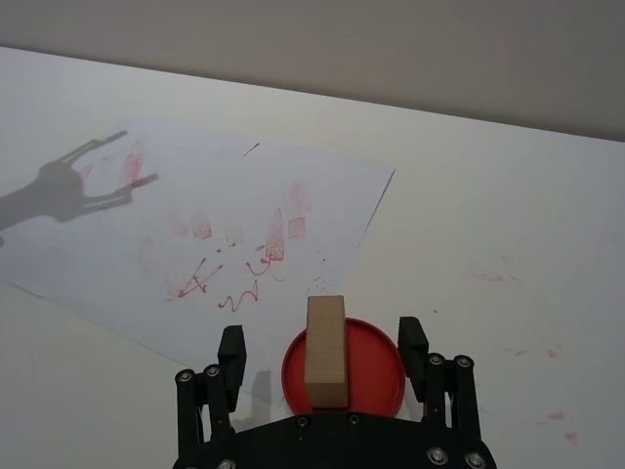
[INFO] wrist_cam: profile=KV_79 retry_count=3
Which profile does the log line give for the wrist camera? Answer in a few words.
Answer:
KV_79
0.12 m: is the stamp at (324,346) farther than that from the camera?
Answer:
yes
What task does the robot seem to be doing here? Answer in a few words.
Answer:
Possibly stamping marks on paper
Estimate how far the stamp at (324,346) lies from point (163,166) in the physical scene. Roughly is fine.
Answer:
0.25 m
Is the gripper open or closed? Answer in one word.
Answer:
Open
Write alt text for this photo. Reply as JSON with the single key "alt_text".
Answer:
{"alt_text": "A black robot gripper around a wooden block on a round red dish, with a sheet of paper covered in red marks on a white table."}
